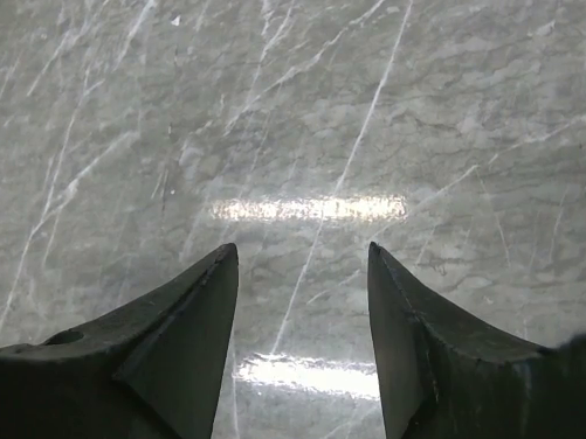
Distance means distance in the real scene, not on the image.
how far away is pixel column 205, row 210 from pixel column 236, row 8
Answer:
About 177 mm apart.
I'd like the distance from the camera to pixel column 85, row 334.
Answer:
That's 83 mm.
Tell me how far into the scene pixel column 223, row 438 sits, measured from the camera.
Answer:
It's roughly 354 mm from the lens.
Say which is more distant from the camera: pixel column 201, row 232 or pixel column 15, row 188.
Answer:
I'd go with pixel column 15, row 188.
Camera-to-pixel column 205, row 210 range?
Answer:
Pixel column 205, row 210 sits about 383 mm away.
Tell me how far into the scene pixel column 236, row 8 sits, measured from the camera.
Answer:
Roughly 392 mm.
